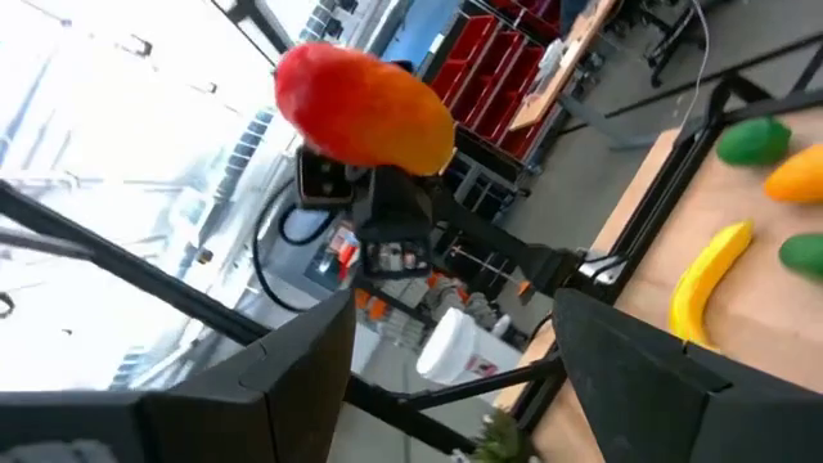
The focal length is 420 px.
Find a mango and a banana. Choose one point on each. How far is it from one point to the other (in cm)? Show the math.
Mango: at (752, 145), depth ≈ 55.3 cm
Banana: at (715, 259), depth ≈ 53.7 cm
Gap across the image ≈ 16.4 cm
Depth gap = 55.3 - 53.7 = 1.6 cm
Distance = √(gap across the image² + depth gap²) = √(16.4² + 1.6²) = 16.5 cm
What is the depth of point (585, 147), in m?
3.676
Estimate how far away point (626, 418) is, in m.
0.075
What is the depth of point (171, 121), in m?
3.205
